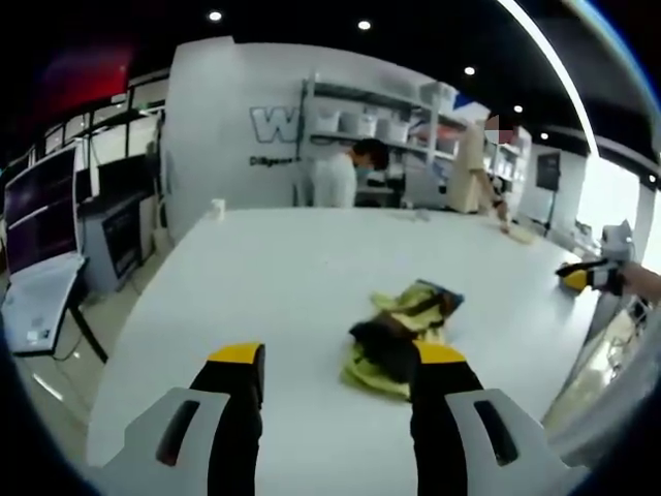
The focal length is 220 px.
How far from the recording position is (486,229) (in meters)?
1.182

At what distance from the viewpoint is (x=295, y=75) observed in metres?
2.042

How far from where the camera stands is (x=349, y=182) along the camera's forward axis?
1343 millimetres

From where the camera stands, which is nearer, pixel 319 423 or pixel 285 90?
pixel 319 423

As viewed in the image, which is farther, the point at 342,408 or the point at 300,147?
the point at 300,147

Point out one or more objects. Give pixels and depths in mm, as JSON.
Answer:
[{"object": "white bench", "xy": [269, 279], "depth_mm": 518}]

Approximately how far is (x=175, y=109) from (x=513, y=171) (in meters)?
5.679

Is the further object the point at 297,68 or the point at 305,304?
the point at 297,68

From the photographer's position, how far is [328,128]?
202.9cm

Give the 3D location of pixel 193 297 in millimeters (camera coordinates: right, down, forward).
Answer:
(-324, 108, 416)

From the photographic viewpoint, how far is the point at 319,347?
0.345m

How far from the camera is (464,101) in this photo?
267.5cm

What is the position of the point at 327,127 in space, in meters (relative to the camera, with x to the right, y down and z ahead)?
(-0.082, -1.260, 2.021)

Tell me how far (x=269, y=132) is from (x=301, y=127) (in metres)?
0.393

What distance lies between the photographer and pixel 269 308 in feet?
1.388

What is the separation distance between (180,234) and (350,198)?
2343 millimetres

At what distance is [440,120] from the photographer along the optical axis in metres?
2.414

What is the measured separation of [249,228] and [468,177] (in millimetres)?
1564
